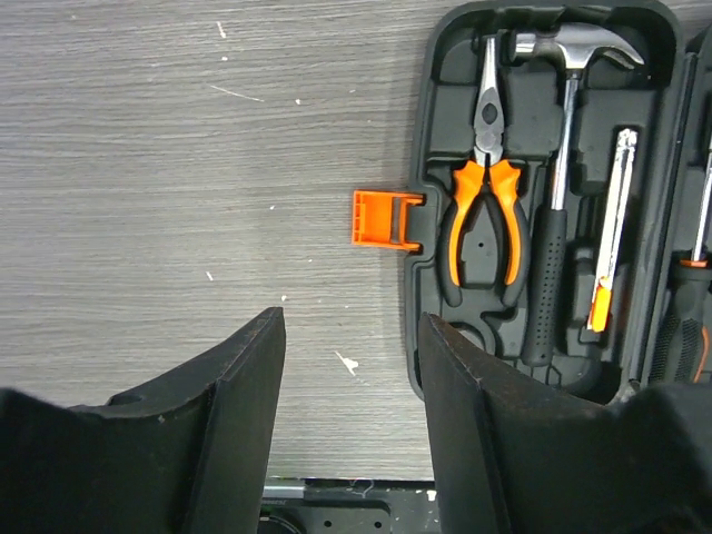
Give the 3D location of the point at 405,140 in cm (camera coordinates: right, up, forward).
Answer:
(3.3, 8.5, 29.0)

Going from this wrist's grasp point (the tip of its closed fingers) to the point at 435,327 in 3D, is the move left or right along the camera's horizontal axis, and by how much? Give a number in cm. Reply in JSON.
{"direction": "right", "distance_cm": 2.4}

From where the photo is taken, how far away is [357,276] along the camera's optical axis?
312 millimetres

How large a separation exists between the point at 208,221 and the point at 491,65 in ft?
0.692

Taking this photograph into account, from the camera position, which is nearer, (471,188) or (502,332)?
(471,188)

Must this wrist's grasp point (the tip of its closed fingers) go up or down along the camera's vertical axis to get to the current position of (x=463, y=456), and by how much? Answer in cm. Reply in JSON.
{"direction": "down", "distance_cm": 1.9}

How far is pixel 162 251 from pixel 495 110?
0.246 metres

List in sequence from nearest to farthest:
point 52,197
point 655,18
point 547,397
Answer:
point 547,397, point 655,18, point 52,197

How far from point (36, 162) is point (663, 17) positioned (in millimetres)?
408

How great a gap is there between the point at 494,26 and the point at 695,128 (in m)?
0.130

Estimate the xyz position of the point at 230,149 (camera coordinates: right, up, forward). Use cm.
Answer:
(-8.6, 8.2, 29.9)

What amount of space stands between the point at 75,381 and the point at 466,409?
1.206 feet

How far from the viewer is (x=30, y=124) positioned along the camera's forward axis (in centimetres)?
30.4

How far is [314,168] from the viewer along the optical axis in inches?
11.73

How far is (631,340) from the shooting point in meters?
0.273

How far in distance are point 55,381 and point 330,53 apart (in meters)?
0.329

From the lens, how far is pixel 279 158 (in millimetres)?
298

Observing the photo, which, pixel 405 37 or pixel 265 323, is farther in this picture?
pixel 405 37

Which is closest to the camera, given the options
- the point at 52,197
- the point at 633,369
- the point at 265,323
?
the point at 265,323

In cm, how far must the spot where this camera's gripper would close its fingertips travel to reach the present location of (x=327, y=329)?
17.6

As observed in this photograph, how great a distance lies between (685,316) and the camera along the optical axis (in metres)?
0.271

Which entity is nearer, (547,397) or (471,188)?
(547,397)

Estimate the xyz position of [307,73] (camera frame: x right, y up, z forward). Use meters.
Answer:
(-0.032, 0.128, 0.285)

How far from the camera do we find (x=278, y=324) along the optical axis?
0.132 metres

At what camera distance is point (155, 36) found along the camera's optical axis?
0.286 m

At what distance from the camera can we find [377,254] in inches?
12.10

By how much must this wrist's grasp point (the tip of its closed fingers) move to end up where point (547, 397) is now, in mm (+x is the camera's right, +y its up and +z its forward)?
(35, -5, -74)
